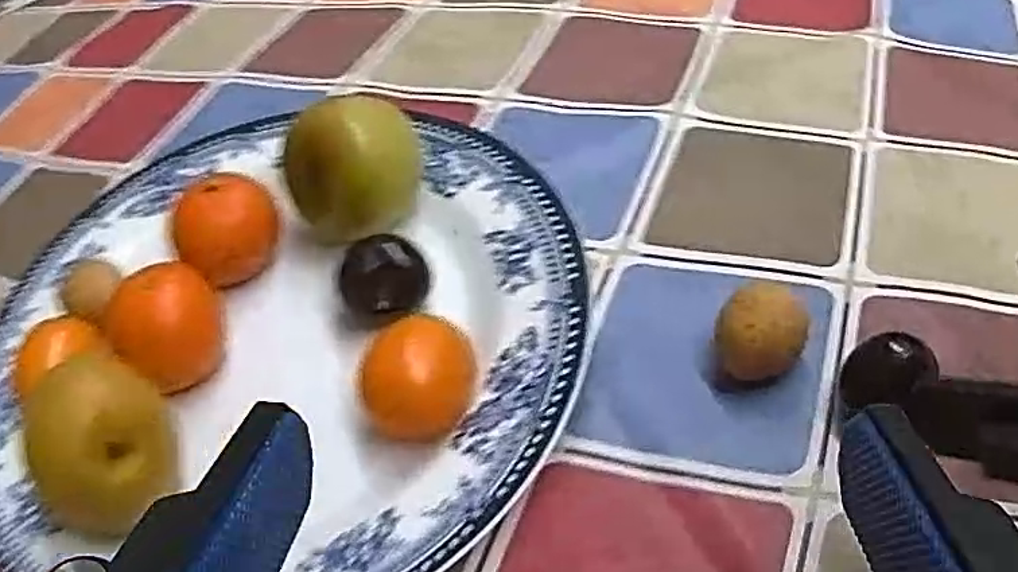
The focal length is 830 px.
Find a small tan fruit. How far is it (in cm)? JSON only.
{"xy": [760, 330], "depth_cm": 21.3}
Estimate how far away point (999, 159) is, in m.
0.284
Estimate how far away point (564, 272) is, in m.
0.243
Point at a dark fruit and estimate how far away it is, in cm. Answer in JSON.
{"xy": [379, 276], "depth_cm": 23.8}
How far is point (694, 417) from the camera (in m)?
0.217
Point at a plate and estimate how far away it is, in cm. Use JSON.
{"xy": [393, 513], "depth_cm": 19.2}
